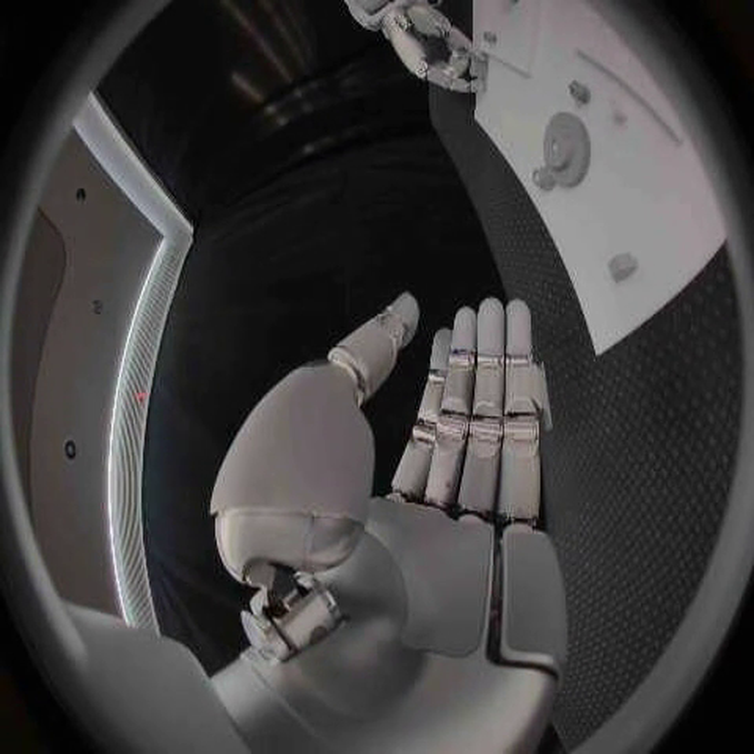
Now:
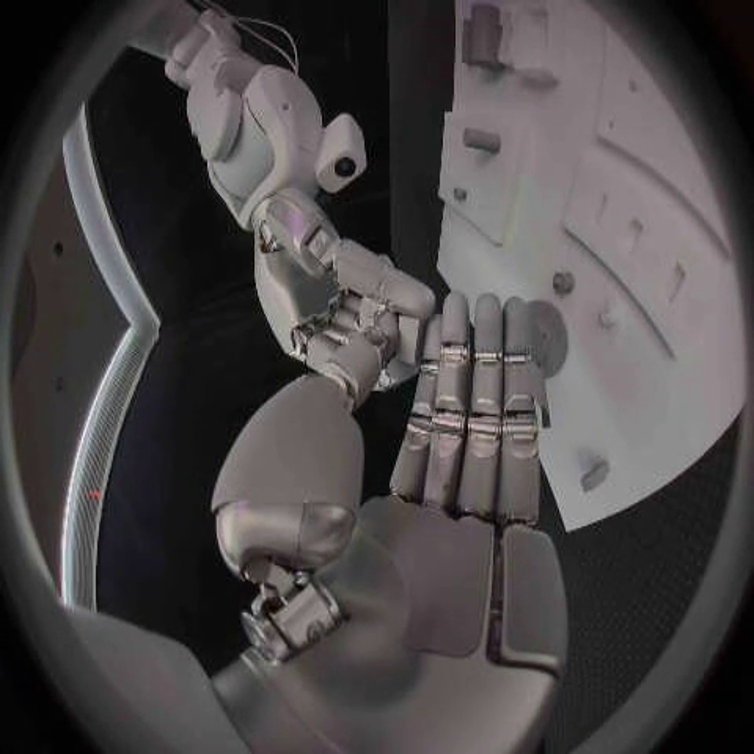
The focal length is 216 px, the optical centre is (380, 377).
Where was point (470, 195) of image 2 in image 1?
[499, 37]
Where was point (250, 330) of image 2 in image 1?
[283, 207]
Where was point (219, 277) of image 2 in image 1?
[247, 165]
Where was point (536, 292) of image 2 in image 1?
[560, 108]
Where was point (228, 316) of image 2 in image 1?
[259, 199]
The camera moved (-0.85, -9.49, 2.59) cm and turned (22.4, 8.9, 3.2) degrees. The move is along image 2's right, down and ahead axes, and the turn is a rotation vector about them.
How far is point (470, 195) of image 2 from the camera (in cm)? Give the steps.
In image 1: (499, 37)
Lens distortion: too large to triangulate
Depth by eye ≈ 21.4 cm
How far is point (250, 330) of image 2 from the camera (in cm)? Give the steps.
In image 1: (283, 207)
Lens distortion: too large to triangulate
Depth by eye ≈ 108.1 cm
